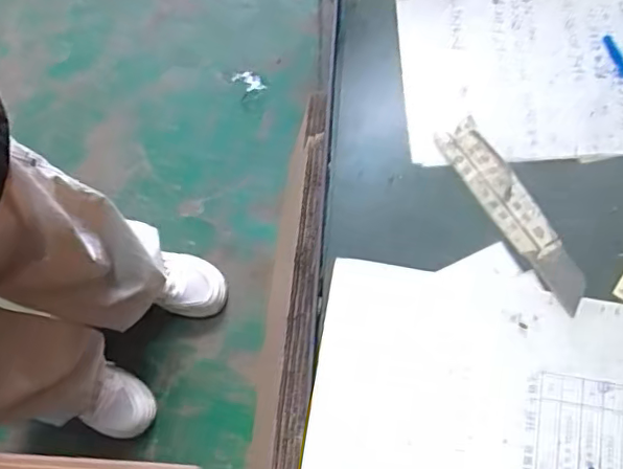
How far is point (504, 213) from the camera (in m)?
0.297
